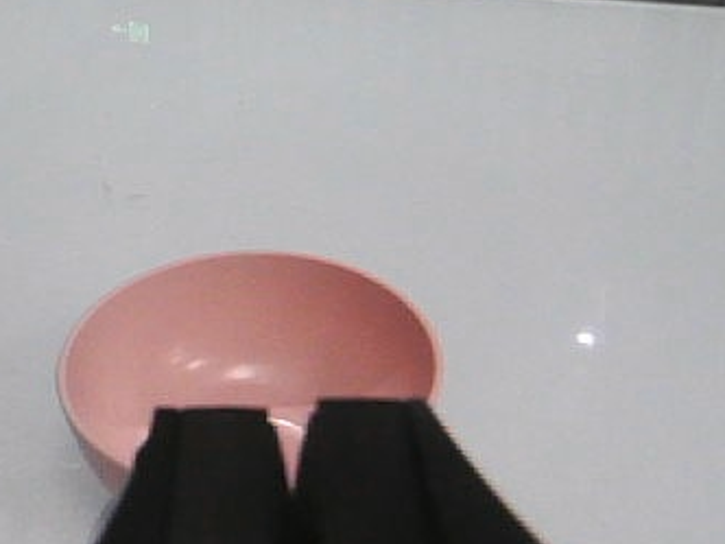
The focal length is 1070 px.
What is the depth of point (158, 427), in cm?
11.1
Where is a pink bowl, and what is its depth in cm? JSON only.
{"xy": [265, 330], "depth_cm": 43.4}
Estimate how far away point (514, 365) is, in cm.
46.5
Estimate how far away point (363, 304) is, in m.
0.421
